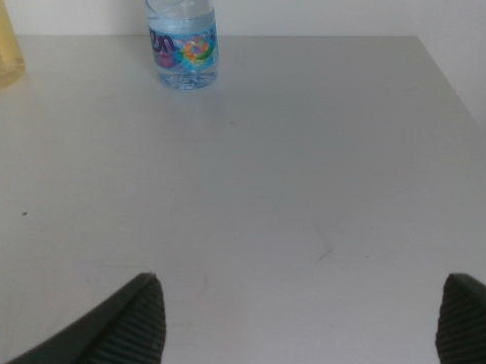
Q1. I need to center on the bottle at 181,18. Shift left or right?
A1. Left

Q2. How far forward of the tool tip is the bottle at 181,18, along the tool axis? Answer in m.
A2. 0.361 m

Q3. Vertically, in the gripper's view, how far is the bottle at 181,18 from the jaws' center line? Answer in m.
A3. 0.069 m up

